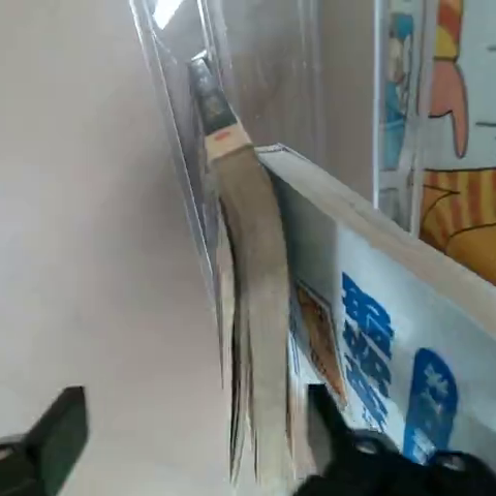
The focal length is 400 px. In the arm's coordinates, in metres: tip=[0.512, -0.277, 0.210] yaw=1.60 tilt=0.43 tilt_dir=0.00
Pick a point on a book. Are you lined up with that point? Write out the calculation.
Book: at (252, 341)
Spot straight below the gripper: (215, 187)
Error right in the picture ≈ 0.021 m
Error up in the picture ≈ 0.018 m (measured in the arm's xy plane; from this camera angle, the point appears below the landing spot)
Picture right, in the arm's axes = (cos(yaw), sin(yaw)) = (cos(1.60), sin(1.60)) = (-0.029, 1.000)
Picture up, in the arm's axes = (-sin(yaw), cos(yaw)) = (-1.000, -0.029)
Move = error right * picture right + error up * picture up = 0.021 * (-0.029, 1.000) + 0.018 * (-1.000, -0.029) = (-0.019, 0.020) m
New position = tip + move = (0.512, -0.277) + (-0.019, 0.020) = (0.493, -0.257) m
Length of the move = sqrt((-0.019)^2 + 0.020^2) = 0.028 m
Lined up (within 0.02 m)? 0.028 >= 0.02, so no
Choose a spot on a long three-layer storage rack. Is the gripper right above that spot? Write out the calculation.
Long three-layer storage rack: at (189, 134)
Spot straight below the gripper: (215, 187)
Error right in the picture ≈ -0.019 m
Error up in the picture ≈ 0.045 m
Picture right, in the arm's axes = (cos(yaw), sin(yaw)) = (cos(1.60), sin(1.60)) = (-0.029, 1.000)
Picture up, in the arm's axes = (-sin(yaw), cos(yaw)) = (-1.000, -0.029)
Move = error right * picture right + error up * picture up = -0.019 * (-0.029, 1.000) + 0.045 * (-1.000, -0.029) = (-0.044, -0.020) m
New position = tip + move = (0.512, -0.277) + (-0.044, -0.020) = (0.468, -0.297) m
Length of the move = sqrt((-0.044)^2 + (-0.020)^2) = 0.048 m
Lined up (within 0.02 m)? 0.048 >= 0.02, so no
